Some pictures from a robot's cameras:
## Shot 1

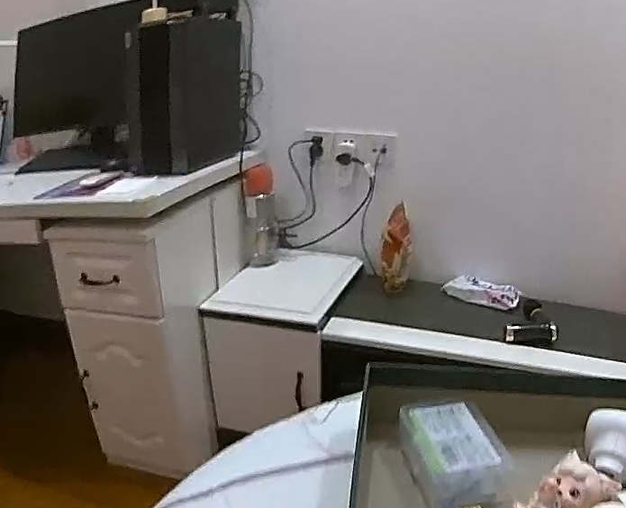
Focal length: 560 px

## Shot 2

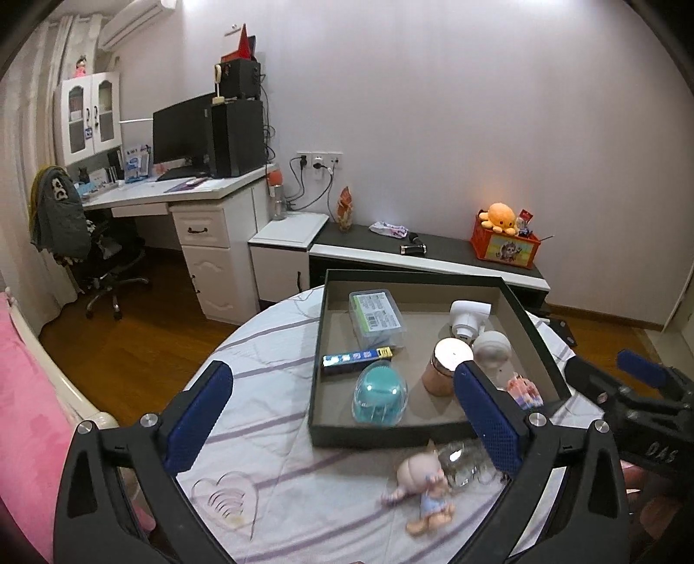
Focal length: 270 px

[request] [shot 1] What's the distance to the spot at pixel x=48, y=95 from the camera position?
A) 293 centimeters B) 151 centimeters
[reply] B)
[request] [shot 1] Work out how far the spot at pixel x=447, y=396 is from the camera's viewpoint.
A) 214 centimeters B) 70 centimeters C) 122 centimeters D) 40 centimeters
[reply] D)
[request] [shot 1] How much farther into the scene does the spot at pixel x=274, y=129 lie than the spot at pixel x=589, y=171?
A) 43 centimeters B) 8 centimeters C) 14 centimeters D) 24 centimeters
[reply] D)
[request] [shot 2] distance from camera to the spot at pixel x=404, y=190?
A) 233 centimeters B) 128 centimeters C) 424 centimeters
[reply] B)
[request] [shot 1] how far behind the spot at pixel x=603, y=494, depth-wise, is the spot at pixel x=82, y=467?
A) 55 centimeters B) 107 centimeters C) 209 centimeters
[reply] B)
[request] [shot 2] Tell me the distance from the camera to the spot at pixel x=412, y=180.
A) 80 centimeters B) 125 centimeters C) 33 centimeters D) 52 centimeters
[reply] B)
